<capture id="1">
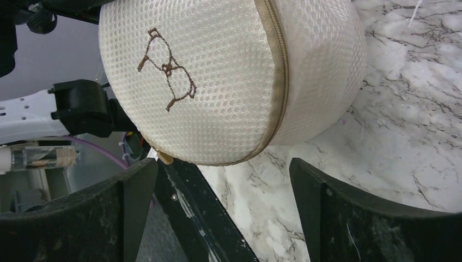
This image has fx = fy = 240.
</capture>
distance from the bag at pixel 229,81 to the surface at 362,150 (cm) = 15
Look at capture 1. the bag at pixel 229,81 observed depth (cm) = 14
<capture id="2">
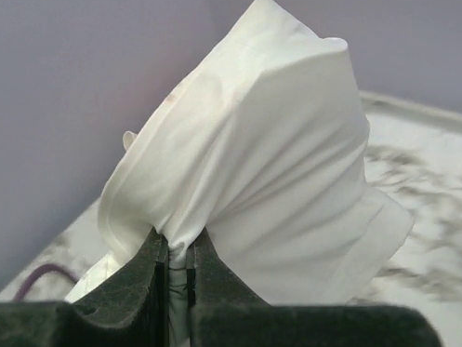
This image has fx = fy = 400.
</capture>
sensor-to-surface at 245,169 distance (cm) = 13
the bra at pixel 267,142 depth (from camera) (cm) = 14
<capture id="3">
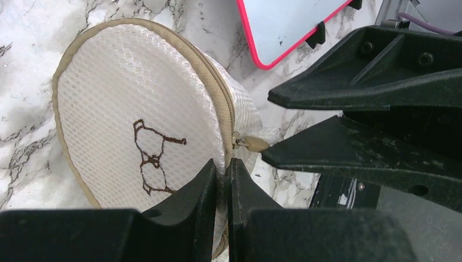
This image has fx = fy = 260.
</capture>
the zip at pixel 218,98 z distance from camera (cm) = 13
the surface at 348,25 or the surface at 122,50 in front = surface at 122,50
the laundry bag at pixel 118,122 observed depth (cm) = 16
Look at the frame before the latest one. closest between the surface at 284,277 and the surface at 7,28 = surface at 284,277
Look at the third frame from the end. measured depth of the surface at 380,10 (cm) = 21
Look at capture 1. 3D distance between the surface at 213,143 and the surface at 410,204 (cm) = 17
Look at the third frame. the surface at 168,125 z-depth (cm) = 15
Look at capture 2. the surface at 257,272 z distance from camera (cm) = 15
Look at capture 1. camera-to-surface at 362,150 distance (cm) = 22
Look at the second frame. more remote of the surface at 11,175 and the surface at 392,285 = surface at 11,175
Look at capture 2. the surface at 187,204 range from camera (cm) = 12
